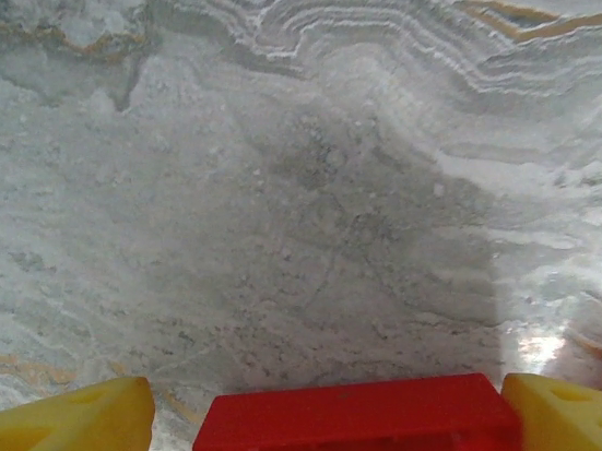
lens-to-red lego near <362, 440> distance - 8.1 centimetres
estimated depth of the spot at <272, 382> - 10.5 centimetres
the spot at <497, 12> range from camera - 9.0 centimetres
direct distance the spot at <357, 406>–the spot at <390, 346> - 1.7 centimetres
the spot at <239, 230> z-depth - 10.0 centimetres
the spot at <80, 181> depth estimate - 10.0 centimetres
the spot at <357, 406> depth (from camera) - 9.2 centimetres
